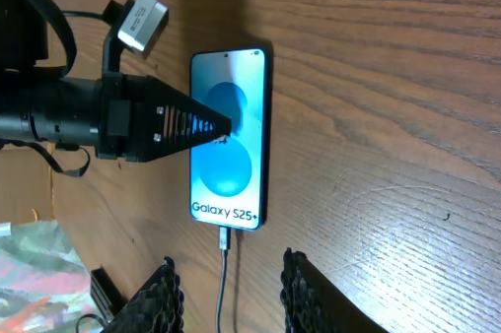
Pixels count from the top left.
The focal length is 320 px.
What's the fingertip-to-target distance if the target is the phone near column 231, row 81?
Approximately 216 mm

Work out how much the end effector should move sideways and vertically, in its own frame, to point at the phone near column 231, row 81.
Right by 8 mm, up by 25 mm

